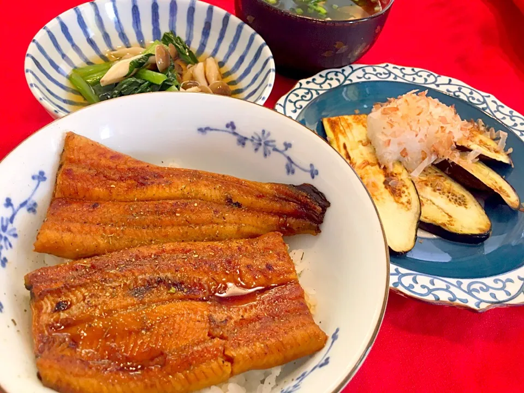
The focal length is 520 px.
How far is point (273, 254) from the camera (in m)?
0.219
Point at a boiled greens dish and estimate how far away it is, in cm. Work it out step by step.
Pixel: (149, 72)
Edge pixels: (69, 77), (219, 67)
Size in the image = √((219 - 69)² + (77 - 67)²) = 150 px
Real size ≈ 9.3 cm
Depth = focal length × real size / size in the image = 520 × 9.3 / 150 = 32.2 cm
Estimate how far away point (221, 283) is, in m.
0.210
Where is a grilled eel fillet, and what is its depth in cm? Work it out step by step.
Pixel: (152, 224)
Edge pixels: (41, 228), (316, 224)
Size in the image = √((316 - 41)² + (228 - 224)²) = 275 px
Real size ≈ 11.9 cm
Depth = focal length × real size / size in the image = 520 × 11.9 / 275 = 22.5 cm
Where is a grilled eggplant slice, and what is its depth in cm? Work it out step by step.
Pixel: (378, 180)
Edge pixels: (339, 117), (414, 244)
Size in the image = √((414 - 339)² + (244 - 117)²) = 147 px
Real size ≈ 8.7 cm
Depth = focal length × real size / size in the image = 520 × 8.7 / 147 = 30.8 cm
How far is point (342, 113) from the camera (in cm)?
33.3
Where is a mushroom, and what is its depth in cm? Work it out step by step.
Pixel: (117, 71)
Edge pixels: (101, 85), (141, 54)
Size in the image = √((141 - 101)² + (85 - 54)²) = 51 px
Real size ≈ 3.0 cm
Depth = focal length × real size / size in the image = 520 × 3.0 / 51 = 30.6 cm
